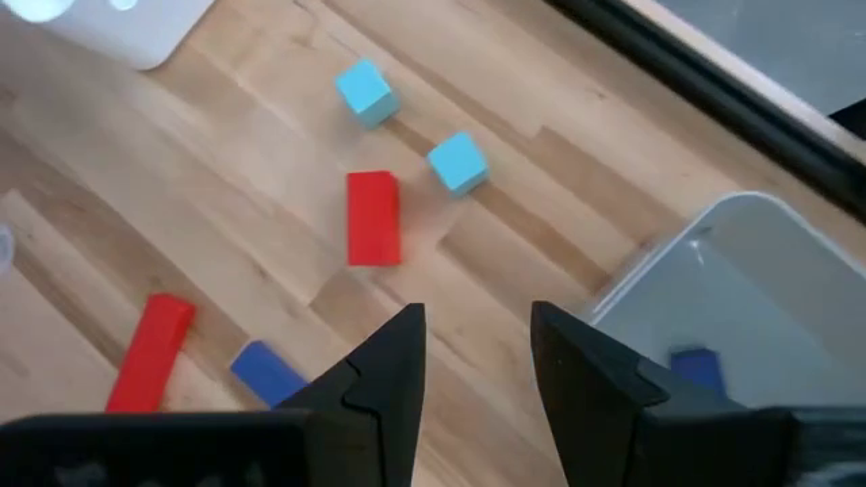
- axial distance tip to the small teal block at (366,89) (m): 0.212
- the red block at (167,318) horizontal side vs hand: left
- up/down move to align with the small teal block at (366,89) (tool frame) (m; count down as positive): -0.050
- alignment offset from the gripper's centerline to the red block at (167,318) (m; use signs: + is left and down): +0.207, +0.102
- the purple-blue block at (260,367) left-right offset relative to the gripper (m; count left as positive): +0.137
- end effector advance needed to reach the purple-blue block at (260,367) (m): 0.157
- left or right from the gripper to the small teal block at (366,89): left
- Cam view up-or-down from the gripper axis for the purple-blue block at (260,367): down
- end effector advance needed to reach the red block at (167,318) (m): 0.174
